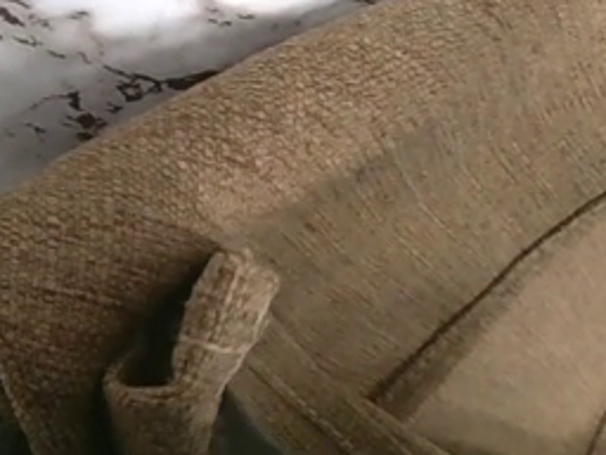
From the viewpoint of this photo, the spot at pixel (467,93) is 16.4 centimeters away.
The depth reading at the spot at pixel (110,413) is 11.4 centimeters.
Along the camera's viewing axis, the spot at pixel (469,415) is 25.2 centimeters out.
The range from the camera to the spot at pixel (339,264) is 17.4 centimeters.
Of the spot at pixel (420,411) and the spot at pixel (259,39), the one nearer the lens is the spot at pixel (259,39).
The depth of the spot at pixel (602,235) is 24.6 centimeters.
